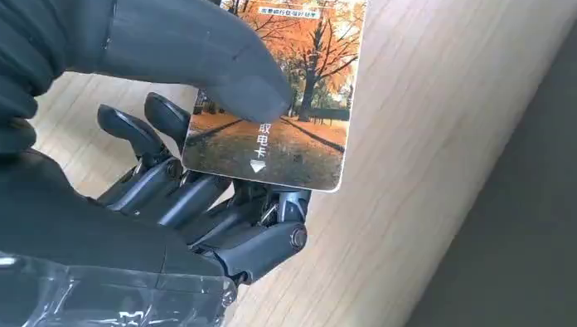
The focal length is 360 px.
i need the depth for the point at x=95, y=144
The depth is 0.200 m.

what depth is the point at x=271, y=36 at
0.126 m, roughly.

Give me the range from the camera to the point at x=367, y=202.
Roughly 0.227 m.

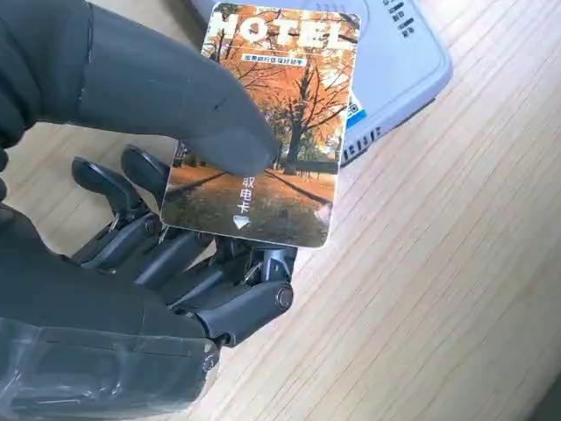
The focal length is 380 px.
i need the depth for the point at x=393, y=100
The depth is 0.163 m.

what depth is the point at x=472, y=278 at
0.198 m, roughly.

Give me the range from the camera to the point at x=419, y=358.
Roughly 0.190 m.

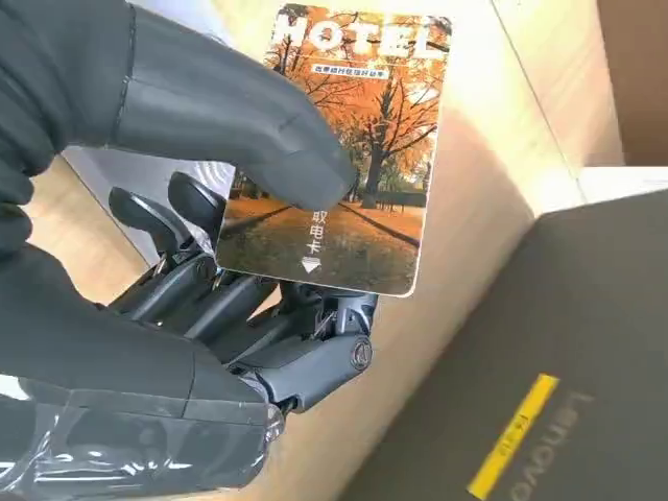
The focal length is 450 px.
i need the depth for the point at x=435, y=479
The depth is 0.244 m.

what depth is the point at x=511, y=271 at
0.331 m, roughly.

Give me the range from the camera to the point at x=588, y=379.
Roughly 0.218 m.

